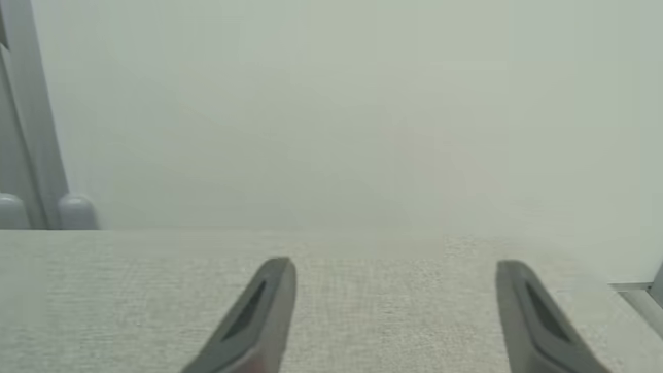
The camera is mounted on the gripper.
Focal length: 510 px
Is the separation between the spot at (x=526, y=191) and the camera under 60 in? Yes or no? yes
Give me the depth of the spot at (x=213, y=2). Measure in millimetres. 562 mm or so.
